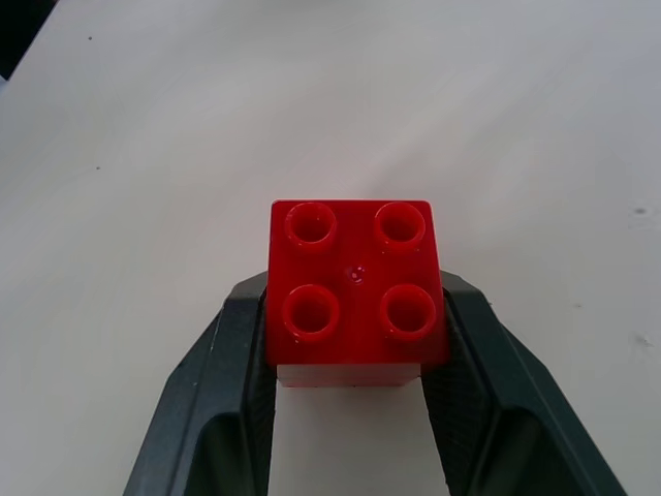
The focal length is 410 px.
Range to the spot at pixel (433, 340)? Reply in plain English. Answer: I'd estimate 7 cm.
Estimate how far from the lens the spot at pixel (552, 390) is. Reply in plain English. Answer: 6 cm from the camera.
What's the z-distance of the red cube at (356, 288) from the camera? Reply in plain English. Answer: 7 cm or so.
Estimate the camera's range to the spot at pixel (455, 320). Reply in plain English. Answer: The camera is 7 cm from the spot at pixel (455, 320).
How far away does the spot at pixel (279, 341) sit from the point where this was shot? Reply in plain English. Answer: It's about 7 cm away.
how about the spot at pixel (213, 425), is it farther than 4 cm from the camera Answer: yes
